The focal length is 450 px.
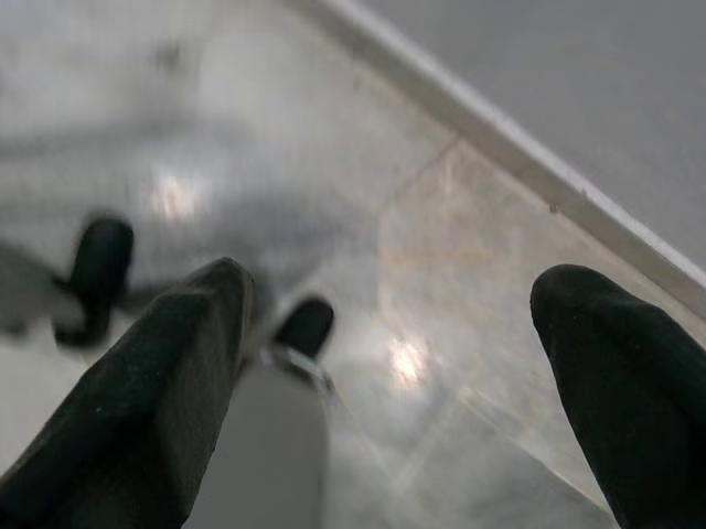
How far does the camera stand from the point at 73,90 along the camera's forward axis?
60.3 centimetres

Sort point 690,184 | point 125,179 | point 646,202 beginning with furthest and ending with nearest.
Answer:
point 125,179 > point 646,202 > point 690,184

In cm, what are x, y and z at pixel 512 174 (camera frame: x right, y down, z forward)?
(23.1, -12.5, 63.8)

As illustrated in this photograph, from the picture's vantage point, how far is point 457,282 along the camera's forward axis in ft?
2.102

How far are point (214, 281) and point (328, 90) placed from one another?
584mm

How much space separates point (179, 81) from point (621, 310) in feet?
2.148

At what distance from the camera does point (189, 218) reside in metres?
0.608

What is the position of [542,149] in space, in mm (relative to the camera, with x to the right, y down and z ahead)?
(241, -143, 561)

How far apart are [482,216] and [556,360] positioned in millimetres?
575

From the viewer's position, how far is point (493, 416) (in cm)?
64.8

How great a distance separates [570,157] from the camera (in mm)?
548

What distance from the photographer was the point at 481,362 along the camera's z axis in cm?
64.7

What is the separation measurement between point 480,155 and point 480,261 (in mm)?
151

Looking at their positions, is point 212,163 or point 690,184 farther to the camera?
point 212,163

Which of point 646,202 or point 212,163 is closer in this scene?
point 646,202

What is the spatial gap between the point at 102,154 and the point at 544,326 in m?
0.653

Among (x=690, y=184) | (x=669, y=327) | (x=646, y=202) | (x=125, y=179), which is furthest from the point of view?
(x=125, y=179)

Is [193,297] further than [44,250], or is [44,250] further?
[44,250]

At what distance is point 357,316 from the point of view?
63.3cm

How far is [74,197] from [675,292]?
0.867 metres

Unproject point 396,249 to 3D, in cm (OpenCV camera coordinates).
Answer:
(6.4, -1.8, 63.5)

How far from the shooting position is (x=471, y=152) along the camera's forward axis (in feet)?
2.081

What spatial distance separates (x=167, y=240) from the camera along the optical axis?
1.989ft
